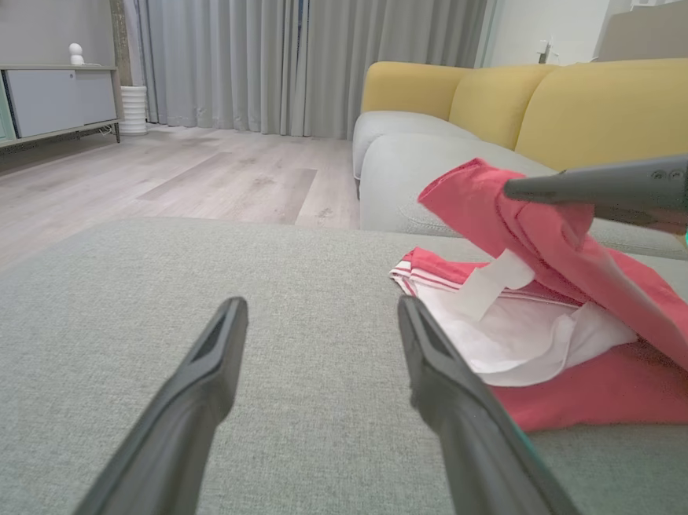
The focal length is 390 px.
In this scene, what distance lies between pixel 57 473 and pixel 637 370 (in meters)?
0.34

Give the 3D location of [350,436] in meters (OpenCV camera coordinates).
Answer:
(0.003, 0.097, 0.203)

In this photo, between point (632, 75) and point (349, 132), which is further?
point (349, 132)

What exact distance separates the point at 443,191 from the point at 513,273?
6.8cm

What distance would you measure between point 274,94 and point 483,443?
3.89 m

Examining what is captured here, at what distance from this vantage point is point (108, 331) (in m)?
0.26

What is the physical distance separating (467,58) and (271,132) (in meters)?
1.85

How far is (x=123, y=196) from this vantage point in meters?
1.64

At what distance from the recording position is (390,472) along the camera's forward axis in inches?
7.40

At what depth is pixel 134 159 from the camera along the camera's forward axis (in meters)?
2.26

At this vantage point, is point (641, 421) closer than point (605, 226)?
Yes

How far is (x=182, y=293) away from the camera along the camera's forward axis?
30.7 cm

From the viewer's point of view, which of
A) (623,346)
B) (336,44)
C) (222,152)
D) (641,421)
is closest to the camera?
(641,421)

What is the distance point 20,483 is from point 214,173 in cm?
213.8

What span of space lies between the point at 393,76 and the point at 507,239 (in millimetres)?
2710

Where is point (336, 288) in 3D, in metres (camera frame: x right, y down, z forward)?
(-0.006, 0.027, 0.331)

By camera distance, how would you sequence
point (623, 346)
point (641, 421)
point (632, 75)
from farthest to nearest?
point (632, 75) → point (623, 346) → point (641, 421)

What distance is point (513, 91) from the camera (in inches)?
66.95

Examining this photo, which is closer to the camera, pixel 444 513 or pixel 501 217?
pixel 444 513

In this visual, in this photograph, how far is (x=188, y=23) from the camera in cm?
333.4

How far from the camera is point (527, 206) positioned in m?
0.21

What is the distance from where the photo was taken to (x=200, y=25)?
3.34 metres

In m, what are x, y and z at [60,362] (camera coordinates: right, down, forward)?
(-0.180, 0.067, 0.228)
